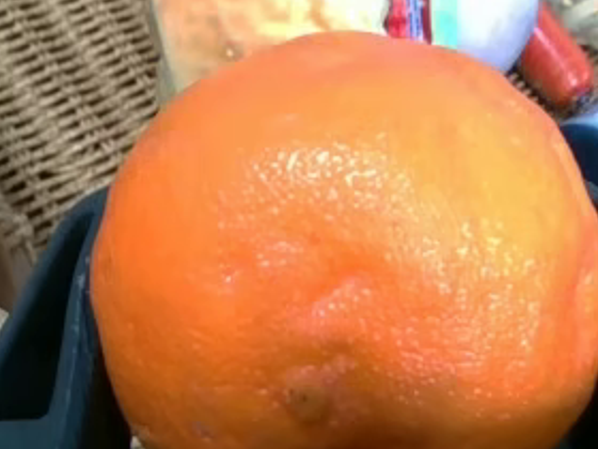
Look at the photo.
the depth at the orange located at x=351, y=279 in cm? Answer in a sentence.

The camera sees the orange located at x=351, y=279 at a depth of 7.1 cm.

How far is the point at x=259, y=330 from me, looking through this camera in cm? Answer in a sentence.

Relative to the camera, the point at x=259, y=330 sits at a depth of 7.1 cm.

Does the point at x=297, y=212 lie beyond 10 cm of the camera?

No.

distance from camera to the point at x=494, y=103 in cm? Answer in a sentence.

The point at x=494, y=103 appears at a camera distance of 8.4 cm.

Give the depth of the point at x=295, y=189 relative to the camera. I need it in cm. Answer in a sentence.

From the look of it, the point at x=295, y=189 is 7.3 cm from the camera.

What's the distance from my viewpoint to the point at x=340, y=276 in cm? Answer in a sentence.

The range from the camera to the point at x=340, y=276 is 7.1 cm.

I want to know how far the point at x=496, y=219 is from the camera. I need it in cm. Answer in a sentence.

In camera coordinates, the point at x=496, y=219 has a depth of 7.4 cm.

